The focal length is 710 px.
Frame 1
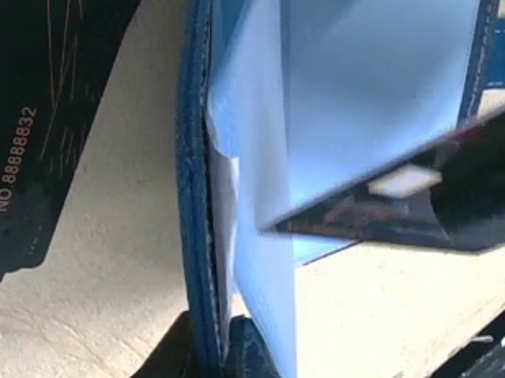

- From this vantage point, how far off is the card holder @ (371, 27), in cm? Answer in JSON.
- {"value_cm": 16.2}
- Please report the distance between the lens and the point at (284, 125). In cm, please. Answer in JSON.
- {"value_cm": 16.2}
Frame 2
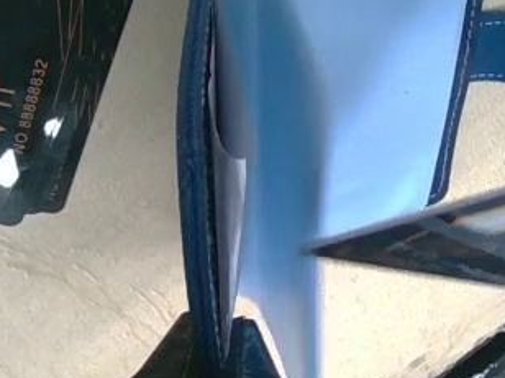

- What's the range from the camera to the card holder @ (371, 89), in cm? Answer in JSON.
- {"value_cm": 18.0}
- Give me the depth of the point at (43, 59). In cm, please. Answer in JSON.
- {"value_cm": 15.7}
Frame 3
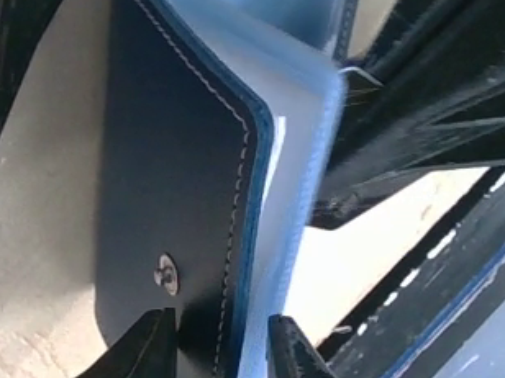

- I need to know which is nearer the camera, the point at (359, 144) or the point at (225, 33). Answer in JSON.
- {"value": "point at (225, 33)"}
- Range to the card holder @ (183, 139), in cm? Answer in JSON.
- {"value_cm": 13.9}
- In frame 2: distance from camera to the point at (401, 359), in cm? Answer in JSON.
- {"value_cm": 28.9}
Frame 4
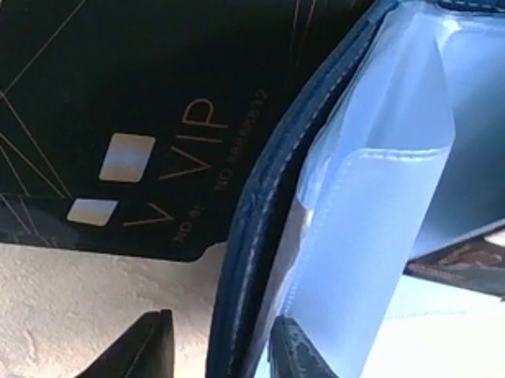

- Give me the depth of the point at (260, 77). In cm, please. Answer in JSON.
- {"value_cm": 13.2}
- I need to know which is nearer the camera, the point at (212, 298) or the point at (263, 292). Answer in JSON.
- {"value": "point at (263, 292)"}
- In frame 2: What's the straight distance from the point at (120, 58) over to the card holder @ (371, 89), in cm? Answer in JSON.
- {"value_cm": 6.3}
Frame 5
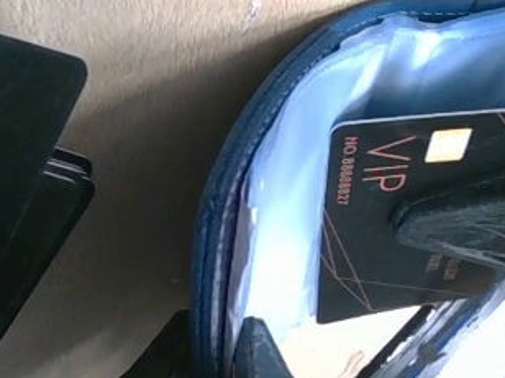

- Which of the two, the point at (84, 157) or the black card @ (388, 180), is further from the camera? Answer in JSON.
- {"value": "black card @ (388, 180)"}
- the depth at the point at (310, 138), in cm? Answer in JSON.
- {"value_cm": 14.5}
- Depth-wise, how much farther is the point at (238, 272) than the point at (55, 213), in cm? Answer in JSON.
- {"value_cm": 3.4}
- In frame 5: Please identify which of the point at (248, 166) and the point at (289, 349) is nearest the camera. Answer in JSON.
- {"value": "point at (248, 166)"}
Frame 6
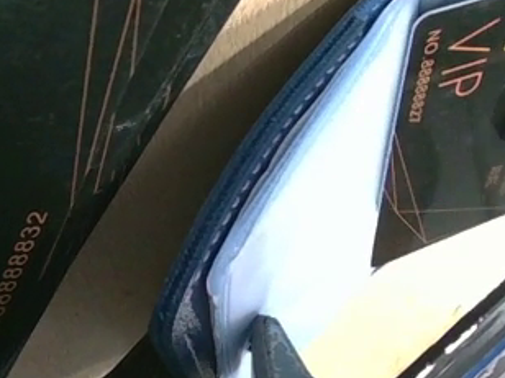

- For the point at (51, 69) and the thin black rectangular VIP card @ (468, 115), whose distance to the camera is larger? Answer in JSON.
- {"value": "thin black rectangular VIP card @ (468, 115)"}
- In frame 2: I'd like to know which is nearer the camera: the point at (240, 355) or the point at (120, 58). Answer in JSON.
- {"value": "point at (240, 355)"}
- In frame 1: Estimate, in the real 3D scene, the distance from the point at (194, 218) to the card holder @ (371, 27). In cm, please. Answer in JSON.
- {"value_cm": 7.1}
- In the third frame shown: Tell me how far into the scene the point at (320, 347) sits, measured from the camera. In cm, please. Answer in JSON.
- {"value_cm": 32.9}
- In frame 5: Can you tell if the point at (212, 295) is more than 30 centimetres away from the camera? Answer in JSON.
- {"value": false}
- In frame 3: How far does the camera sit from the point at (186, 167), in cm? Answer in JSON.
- {"value_cm": 13.9}
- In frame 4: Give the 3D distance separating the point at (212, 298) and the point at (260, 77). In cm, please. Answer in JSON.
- {"value_cm": 7.8}
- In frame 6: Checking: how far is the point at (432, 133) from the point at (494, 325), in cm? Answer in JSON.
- {"value_cm": 20.9}
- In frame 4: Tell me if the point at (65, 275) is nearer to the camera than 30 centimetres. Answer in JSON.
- {"value": true}
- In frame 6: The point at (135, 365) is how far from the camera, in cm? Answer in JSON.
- {"value_cm": 10.7}
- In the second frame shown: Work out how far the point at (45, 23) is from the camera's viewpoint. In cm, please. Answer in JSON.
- {"value_cm": 15.3}
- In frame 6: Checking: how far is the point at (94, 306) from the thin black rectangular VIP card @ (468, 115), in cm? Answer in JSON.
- {"value_cm": 8.6}
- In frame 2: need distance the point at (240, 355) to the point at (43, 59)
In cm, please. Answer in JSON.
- {"value_cm": 8.4}
